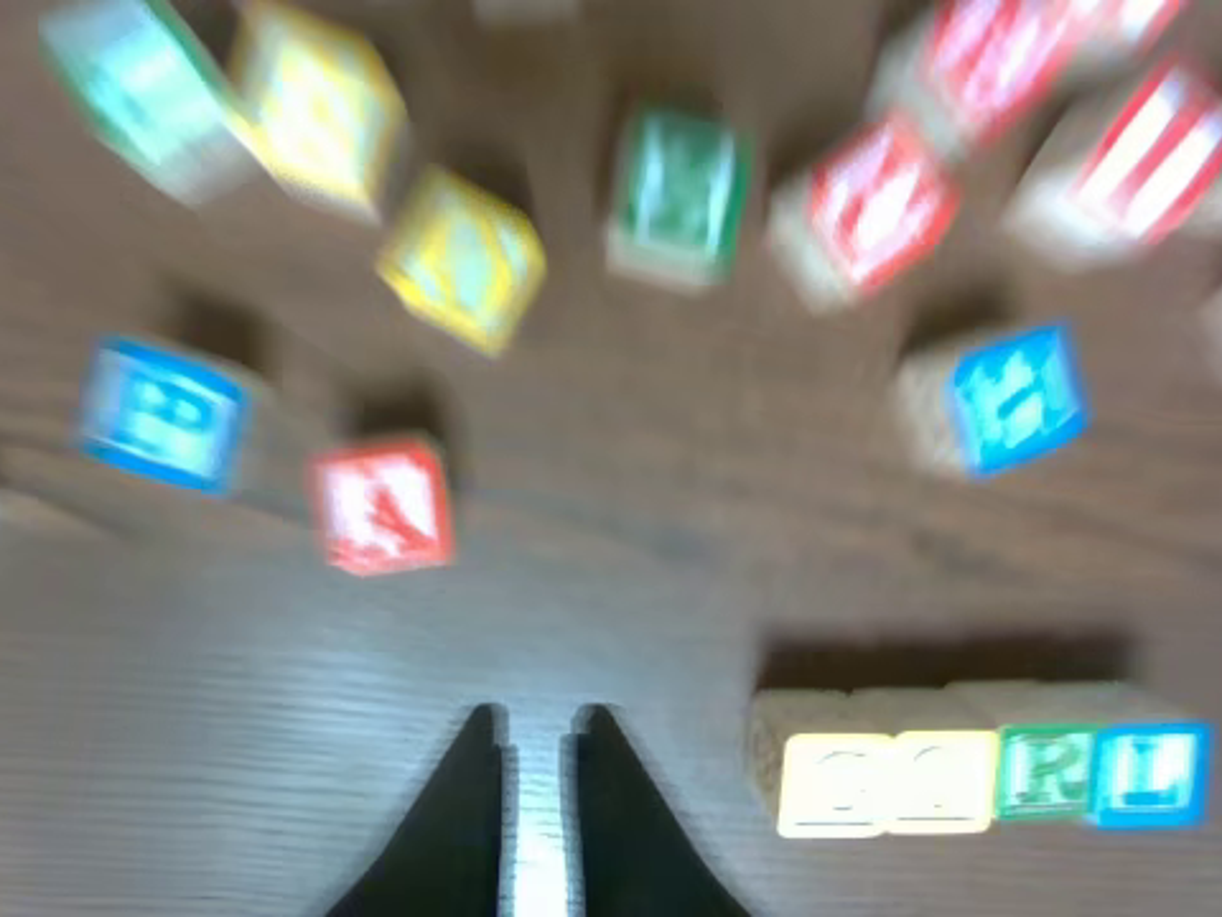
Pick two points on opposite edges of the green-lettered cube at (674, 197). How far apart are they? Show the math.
Actual size ≈ 3.3 cm
Edge pixels: (617, 189), (745, 209)
Apparent size = √((745 − 617)² + (209 − 189)²) = 130 px
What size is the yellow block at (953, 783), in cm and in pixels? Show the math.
Actual size ≈ 3.0 cm
Edge pixels: (889, 783), (994, 783)
Apparent size = 994 − 889 = 105 px
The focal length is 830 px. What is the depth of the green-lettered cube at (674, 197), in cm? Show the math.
Distance = focal length × actual size ÷ apparent size = 830 × 3.3 ÷ 130 = 21.1 cm
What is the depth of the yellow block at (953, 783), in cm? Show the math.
Distance = focal length × actual size ÷ apparent size = 830 × 3.0 ÷ 105 = 23.7 cm
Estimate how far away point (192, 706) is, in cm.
24.4
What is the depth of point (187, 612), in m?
0.24
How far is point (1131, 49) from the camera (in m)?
0.22
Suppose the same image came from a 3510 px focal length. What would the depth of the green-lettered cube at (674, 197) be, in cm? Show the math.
Distance = focal length × actual size ÷ apparent size = 3510 × 3.3 ÷ 130 = 89.1 cm
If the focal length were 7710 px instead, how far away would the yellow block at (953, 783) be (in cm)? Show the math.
Distance = focal length × actual size ÷ apparent size = 7710 × 3.0 ÷ 105 = 220.3 cm
